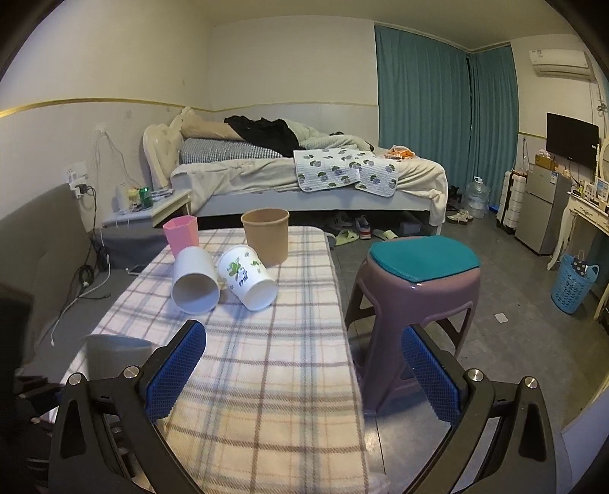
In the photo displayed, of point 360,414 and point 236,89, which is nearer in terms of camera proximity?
point 360,414

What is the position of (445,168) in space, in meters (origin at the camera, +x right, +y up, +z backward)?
(2.033, 1.246, -2.780)

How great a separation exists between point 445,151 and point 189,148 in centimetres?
317.3

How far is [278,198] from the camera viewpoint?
56.61 inches

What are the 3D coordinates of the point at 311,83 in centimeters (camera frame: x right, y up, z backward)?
(8.6, 208.6, -228.3)

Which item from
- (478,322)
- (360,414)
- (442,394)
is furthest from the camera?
(478,322)

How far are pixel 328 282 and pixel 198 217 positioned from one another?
1.446 metres

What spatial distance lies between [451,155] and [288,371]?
361.7 cm

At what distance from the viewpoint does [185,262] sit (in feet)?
1.009

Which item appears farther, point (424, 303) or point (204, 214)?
point (204, 214)

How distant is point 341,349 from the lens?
0.253 m

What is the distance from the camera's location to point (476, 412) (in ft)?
0.140

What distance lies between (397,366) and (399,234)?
1398 mm

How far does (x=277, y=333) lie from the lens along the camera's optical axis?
0.279 m

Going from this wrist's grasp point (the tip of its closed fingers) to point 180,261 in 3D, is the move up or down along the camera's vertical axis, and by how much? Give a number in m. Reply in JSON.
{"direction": "up", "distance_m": 0.027}

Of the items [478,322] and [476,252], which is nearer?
[478,322]

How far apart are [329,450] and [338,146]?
180.9cm

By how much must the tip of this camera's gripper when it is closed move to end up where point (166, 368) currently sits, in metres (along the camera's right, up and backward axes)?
(-0.052, -0.005, 0.061)

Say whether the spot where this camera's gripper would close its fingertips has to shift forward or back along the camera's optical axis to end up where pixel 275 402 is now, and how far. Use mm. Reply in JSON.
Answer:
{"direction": "forward", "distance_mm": 65}

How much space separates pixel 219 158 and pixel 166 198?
52.1cm

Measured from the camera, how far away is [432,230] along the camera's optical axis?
1.607m

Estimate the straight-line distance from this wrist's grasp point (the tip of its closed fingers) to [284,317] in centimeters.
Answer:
18.5

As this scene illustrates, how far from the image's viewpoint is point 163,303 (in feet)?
1.068

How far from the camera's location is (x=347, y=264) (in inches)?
54.73

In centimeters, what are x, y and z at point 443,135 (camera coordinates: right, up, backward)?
(195.9, 167.9, -255.8)

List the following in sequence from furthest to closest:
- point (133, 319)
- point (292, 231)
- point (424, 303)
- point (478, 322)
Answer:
point (478, 322) → point (292, 231) → point (424, 303) → point (133, 319)

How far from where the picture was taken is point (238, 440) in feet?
0.506
